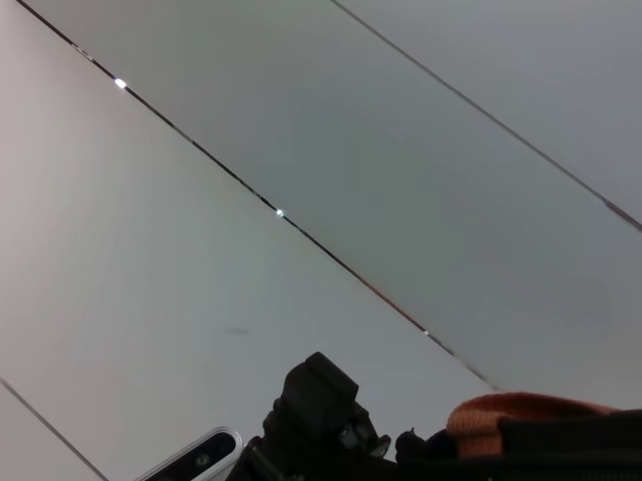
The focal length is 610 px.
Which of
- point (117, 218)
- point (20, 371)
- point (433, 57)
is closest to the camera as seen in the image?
point (433, 57)

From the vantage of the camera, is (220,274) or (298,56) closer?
(298,56)

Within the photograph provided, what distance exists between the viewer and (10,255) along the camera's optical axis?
2.617 ft

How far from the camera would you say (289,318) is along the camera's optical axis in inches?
31.84

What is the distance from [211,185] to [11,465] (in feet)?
1.390

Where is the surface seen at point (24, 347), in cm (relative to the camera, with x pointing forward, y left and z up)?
(75.7, 37.4, -13.0)

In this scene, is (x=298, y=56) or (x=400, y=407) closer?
(x=298, y=56)

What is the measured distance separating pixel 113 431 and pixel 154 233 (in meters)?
0.258

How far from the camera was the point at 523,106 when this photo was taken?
1.575ft

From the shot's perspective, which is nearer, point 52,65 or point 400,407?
point 400,407

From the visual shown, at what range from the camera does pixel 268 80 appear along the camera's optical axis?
2.193 feet

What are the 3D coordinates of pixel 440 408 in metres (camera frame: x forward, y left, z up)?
(0.792, -0.147, -0.216)

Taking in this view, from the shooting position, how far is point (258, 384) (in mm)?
774

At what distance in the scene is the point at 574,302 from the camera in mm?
594

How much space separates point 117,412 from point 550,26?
2.062ft

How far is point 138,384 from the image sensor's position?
2.484ft

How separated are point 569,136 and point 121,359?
579 millimetres

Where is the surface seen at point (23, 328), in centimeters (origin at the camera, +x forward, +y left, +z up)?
(76.5, 37.9, -10.8)

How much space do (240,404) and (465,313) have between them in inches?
11.85

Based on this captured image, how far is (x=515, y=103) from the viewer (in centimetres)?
48.4

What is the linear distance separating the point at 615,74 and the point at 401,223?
1.013 ft

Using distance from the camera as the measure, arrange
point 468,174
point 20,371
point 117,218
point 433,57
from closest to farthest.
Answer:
1. point 433,57
2. point 468,174
3. point 20,371
4. point 117,218

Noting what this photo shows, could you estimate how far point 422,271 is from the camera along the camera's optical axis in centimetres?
72.4
